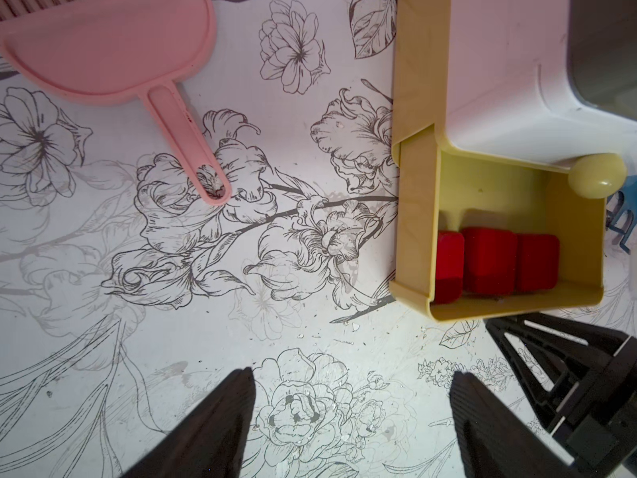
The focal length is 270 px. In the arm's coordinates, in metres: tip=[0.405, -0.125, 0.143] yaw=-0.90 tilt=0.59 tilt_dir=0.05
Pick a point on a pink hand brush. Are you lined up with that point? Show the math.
Pink hand brush: at (102, 52)
Going straight down, the gripper lands at: (296, 300)
Gap right in the image: about -0.120 m
Gap up in the image: about 0.156 m
Image right, in the arm's axes = (cos(yaw), sin(yaw)) = (cos(-0.90), sin(-0.90)) = (0.622, -0.783)
Image up, in the arm's axes = (-sin(yaw), cos(yaw)) = (0.783, 0.622)
Move = gap right * image right + gap up * image up = -0.120 * (0.622, -0.783) + 0.156 * (0.783, 0.622) = (0.048, 0.191) m
New position = tip + move = (0.405, -0.125) + (0.048, 0.191) = (0.453, 0.066) m
Distance to move = sqrt(0.048^2 + 0.191^2) = 0.197 m
Lined up (within 0.02 m)? 0.197 >= 0.02, so no
